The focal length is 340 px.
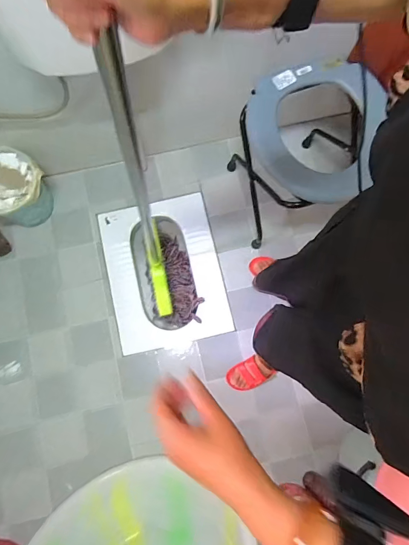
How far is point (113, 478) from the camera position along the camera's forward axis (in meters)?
1.084

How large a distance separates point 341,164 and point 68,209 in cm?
116.4

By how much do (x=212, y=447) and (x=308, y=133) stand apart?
143.5 cm

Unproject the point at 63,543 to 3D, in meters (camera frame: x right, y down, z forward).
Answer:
(-0.400, 0.770, 0.939)

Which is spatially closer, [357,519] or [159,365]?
[357,519]

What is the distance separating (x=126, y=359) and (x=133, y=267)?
0.358 meters

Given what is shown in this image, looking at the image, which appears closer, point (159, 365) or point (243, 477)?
point (243, 477)

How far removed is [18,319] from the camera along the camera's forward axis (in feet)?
4.164

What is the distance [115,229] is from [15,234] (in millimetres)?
391

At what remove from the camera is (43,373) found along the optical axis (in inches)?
46.50

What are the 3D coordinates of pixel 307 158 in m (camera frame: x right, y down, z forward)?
(0.438, -0.490, 1.489)

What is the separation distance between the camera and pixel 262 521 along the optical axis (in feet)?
0.900

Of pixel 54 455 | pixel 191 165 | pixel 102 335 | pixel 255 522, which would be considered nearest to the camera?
pixel 255 522

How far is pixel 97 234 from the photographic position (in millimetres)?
1349

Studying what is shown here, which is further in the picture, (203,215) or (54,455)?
(203,215)

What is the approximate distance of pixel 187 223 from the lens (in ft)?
4.535

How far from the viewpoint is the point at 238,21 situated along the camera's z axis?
10.33 inches

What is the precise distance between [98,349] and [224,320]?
0.480 metres

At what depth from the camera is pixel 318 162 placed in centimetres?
149.0

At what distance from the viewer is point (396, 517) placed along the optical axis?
28.9 cm

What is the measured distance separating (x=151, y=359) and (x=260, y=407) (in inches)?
17.67

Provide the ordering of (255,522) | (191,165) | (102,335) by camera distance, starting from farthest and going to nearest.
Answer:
(191,165) > (102,335) > (255,522)

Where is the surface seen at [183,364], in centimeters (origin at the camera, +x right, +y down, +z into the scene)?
(-7.9, 33.9, 125.2)
